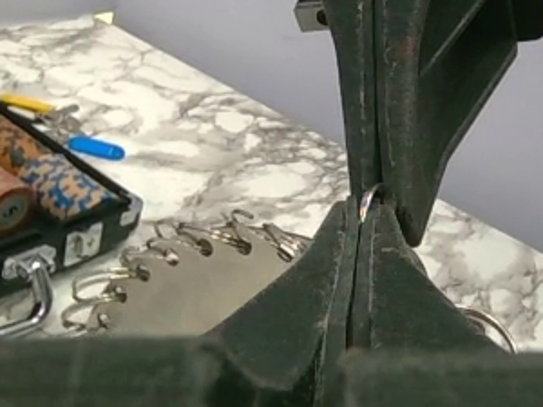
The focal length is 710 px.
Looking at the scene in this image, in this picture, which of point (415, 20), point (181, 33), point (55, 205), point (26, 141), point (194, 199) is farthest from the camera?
point (181, 33)

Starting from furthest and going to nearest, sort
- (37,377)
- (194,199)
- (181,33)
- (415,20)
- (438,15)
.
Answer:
(181,33) → (194,199) → (438,15) → (415,20) → (37,377)

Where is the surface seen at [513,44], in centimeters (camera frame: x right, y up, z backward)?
(6.8, 4.5, -19.0)

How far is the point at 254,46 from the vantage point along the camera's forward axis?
2.904 feet

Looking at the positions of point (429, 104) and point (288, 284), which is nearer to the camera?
point (288, 284)

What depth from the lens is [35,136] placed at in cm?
58.4

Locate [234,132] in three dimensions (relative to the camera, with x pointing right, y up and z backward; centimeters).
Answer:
(-3.8, 7.6, -76.8)

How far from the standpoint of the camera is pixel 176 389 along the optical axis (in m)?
0.038

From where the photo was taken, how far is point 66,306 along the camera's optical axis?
1.614 ft

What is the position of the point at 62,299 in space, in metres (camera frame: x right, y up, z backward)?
(-0.133, -0.061, -0.497)

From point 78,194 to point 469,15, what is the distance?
396 millimetres

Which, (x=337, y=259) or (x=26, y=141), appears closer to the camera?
(x=337, y=259)

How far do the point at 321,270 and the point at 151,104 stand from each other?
2.263ft

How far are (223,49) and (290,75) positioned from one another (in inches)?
3.92

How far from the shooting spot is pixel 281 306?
0.094 meters

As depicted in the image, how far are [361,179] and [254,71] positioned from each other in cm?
76.3

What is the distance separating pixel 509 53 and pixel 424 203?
60mm

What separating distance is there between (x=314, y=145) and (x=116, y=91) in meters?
0.217

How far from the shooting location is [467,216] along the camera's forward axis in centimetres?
74.7

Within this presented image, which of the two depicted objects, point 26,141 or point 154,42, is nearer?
point 26,141

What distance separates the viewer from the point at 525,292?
648 millimetres

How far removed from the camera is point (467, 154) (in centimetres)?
78.7

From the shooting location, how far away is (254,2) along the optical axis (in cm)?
86.5
